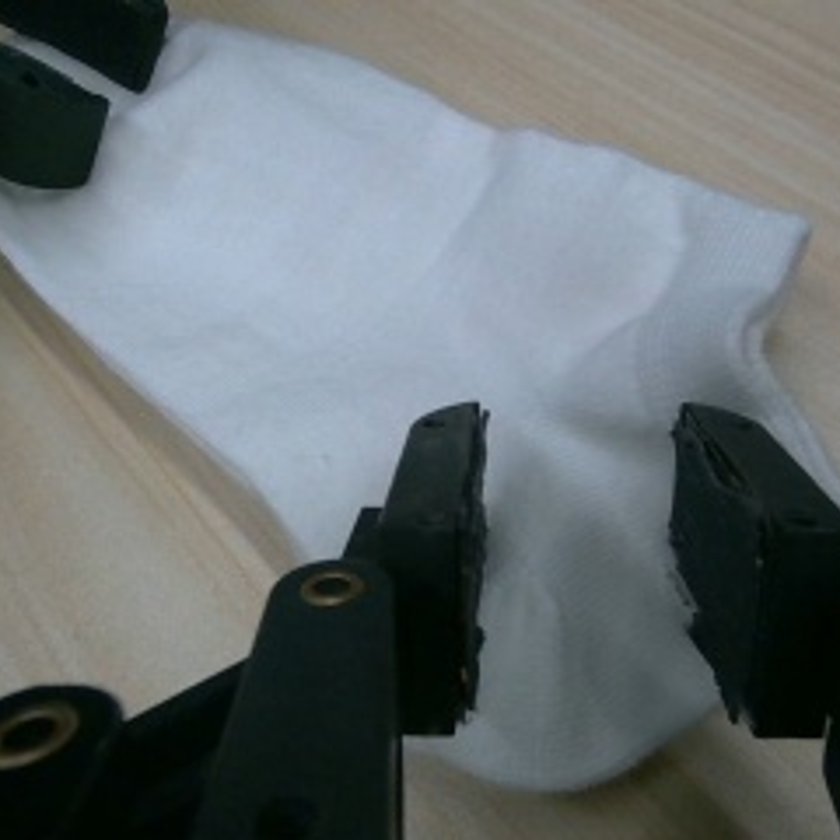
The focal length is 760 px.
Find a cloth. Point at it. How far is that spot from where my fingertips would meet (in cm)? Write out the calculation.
Where the fingertips would meet: at (573, 463), depth ≈ 11.2 cm
Cloth: at (337, 260), depth ≈ 13.2 cm
Ahead = object depth - fingertip depth = 13.2 - 11.2 = 2.0 cm
Right of the fingertips ≈ -3.9 cm
Down from the fingertips ≈ -3.4 cm
Distance = sqrt(ahead^2 + right^2 + down^2) = sqrt(2.0^2 + (-3.9)^2 + (-3.4)^2) = 5.5 cm
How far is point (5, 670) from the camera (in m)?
0.119
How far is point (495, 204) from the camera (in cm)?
12.9
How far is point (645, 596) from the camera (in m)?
0.092
